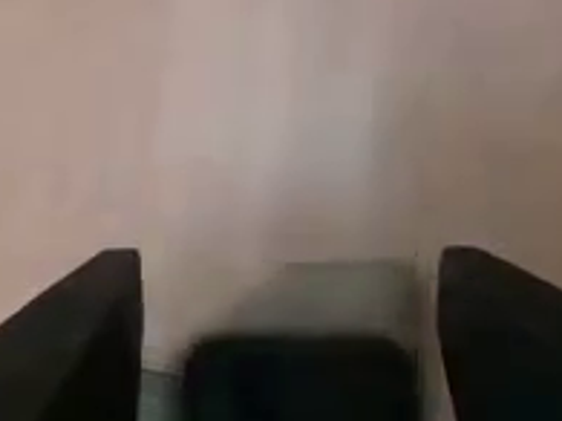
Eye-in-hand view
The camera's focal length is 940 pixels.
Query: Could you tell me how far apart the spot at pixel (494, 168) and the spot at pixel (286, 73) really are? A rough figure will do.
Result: 5cm
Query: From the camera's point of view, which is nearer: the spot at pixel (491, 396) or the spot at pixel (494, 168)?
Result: the spot at pixel (491, 396)
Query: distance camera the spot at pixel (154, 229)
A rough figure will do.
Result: 20cm
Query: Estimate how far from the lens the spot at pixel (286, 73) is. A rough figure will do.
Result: 19cm
